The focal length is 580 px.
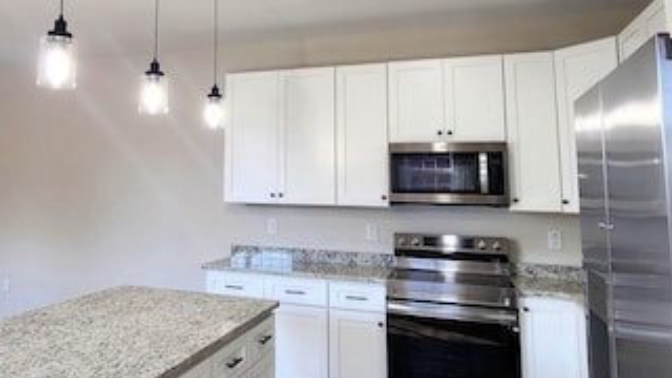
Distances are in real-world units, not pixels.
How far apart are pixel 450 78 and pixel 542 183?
85cm

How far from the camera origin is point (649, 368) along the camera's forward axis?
1608 mm

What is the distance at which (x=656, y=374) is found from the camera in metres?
1.57

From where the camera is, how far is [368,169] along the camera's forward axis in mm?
4136

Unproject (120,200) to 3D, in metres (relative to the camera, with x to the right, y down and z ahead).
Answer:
(-1.92, 0.11, 4.91)

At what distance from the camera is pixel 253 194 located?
4.32 metres

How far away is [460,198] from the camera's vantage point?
3972mm

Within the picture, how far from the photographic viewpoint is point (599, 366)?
2.27m

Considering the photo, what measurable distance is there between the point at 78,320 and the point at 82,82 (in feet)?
11.1

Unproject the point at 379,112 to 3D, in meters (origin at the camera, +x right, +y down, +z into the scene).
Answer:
(0.26, -0.54, 4.10)

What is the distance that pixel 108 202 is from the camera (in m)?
4.94

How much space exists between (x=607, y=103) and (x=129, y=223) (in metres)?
4.02

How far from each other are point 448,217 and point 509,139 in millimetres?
691

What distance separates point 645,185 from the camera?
5.04 feet

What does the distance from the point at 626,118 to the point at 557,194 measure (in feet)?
7.64

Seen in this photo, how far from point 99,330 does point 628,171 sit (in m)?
1.78

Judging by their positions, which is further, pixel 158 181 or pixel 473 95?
pixel 158 181

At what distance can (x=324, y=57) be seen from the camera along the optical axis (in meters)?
4.54

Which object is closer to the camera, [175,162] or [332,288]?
[332,288]

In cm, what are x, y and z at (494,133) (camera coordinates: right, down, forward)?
(96, -38, 397)
